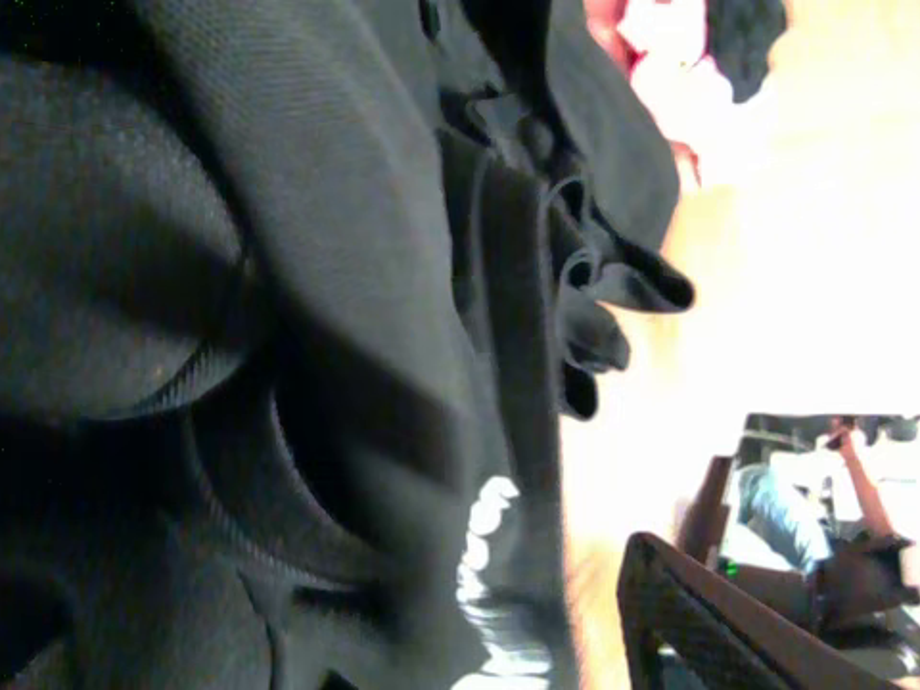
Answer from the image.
### The black cloth at (223, 238): how do the jaws need to move on all three axes to get there?
The fingertips need to go 2.1cm left, 4.8cm up and 1.1cm forward.

